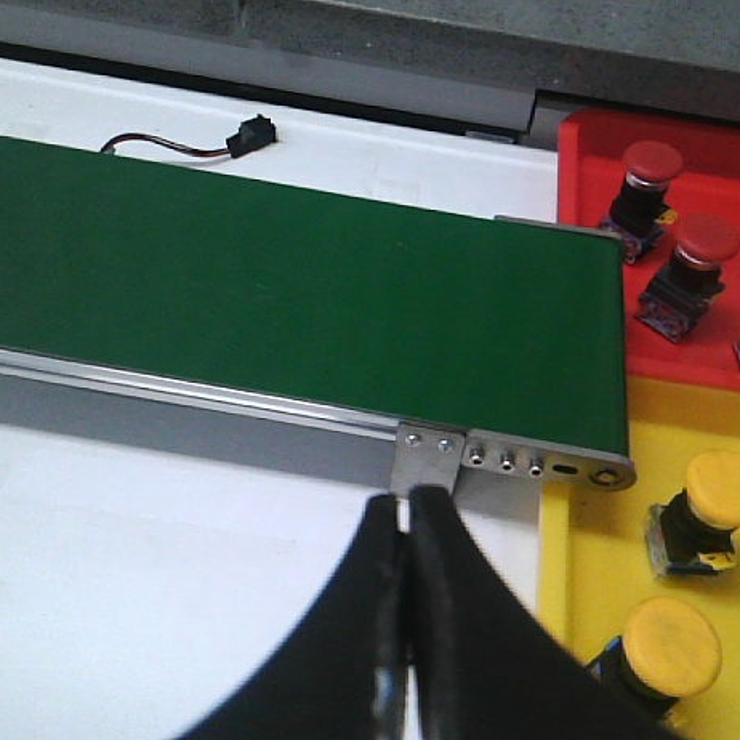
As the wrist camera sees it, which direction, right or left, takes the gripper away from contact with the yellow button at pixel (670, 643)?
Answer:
left
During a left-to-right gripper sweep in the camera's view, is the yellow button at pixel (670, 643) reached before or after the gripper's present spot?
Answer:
after
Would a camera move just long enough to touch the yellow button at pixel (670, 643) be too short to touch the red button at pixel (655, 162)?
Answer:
yes
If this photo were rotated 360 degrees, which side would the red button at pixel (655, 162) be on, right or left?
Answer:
right
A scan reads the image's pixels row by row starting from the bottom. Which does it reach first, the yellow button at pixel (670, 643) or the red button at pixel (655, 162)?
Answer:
the yellow button
